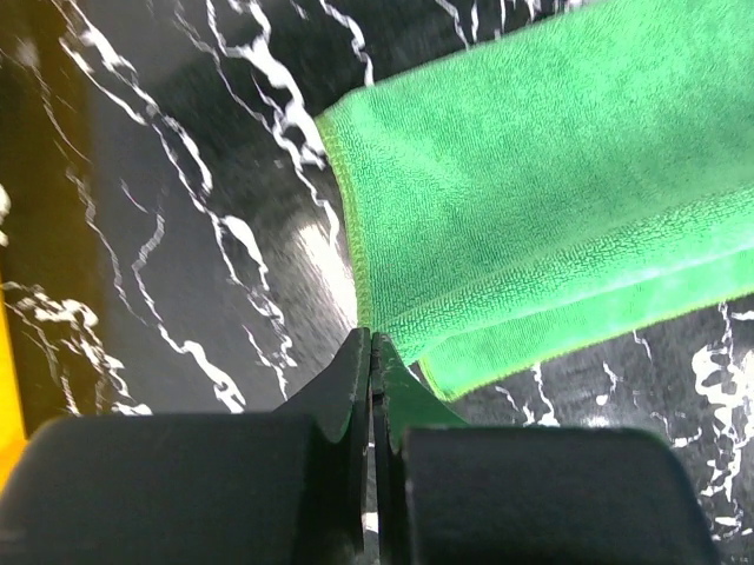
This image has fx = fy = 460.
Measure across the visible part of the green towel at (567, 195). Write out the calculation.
Physical size ≈ 14.7 cm
Edges: (510, 36), (617, 333)
Size in the image = √((617 - 510)² + (333 - 36)²) = 316 px
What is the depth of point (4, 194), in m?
0.22
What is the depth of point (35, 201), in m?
0.22
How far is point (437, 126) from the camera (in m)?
0.19
